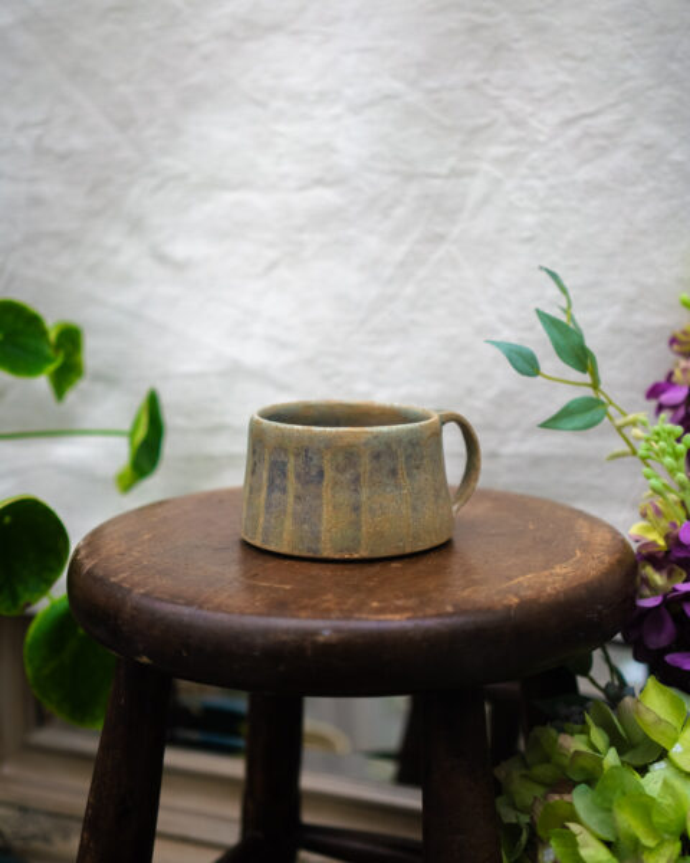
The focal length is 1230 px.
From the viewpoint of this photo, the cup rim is 73.4 centimeters away.
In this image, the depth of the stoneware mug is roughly 63.3 centimeters.
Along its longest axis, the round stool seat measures 27.0 centimeters.
